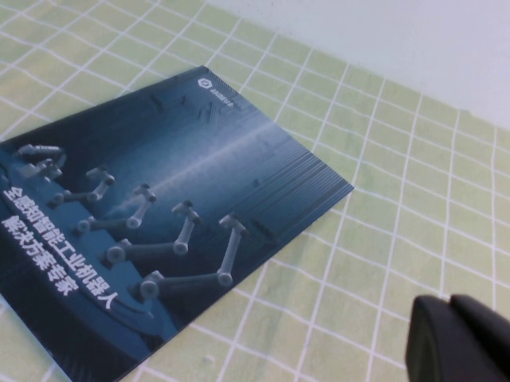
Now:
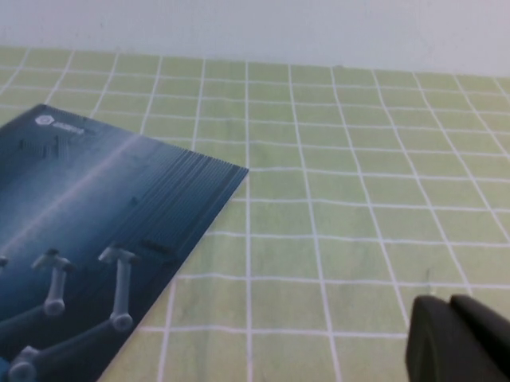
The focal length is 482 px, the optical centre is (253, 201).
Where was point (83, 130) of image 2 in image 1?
[232, 104]
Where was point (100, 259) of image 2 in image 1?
[220, 222]
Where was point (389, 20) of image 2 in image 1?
out of view
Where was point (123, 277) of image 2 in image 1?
[232, 244]
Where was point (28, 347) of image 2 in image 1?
[157, 271]
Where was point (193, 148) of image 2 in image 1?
[313, 150]
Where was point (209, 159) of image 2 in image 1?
[325, 166]
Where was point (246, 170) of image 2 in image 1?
[351, 188]
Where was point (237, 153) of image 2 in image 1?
[348, 168]
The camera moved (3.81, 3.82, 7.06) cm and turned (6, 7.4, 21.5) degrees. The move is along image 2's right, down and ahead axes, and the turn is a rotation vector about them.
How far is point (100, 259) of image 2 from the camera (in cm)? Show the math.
Same point in image 1: (220, 222)
Lens distortion: small
Without the rotation = (220, 222) rotated by (-6, -7.4, -21.5) degrees = (177, 295)
Shift in x = 177 - 100 = 77 px
Pixels from centre = 177 - 253 = -76 px
Depth = (focal length * move right - pixels from centre * move ahead) / shift = (482 * 3.81 - (-76) * 7.06) / 77 = (1836.42 - (-536.56)) / 77 = 2372.98 / 77 = 30.8 cm
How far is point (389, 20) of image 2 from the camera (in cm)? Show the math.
Same point in image 1: out of view, so can't triangulate
Depth ~ 54.0 cm
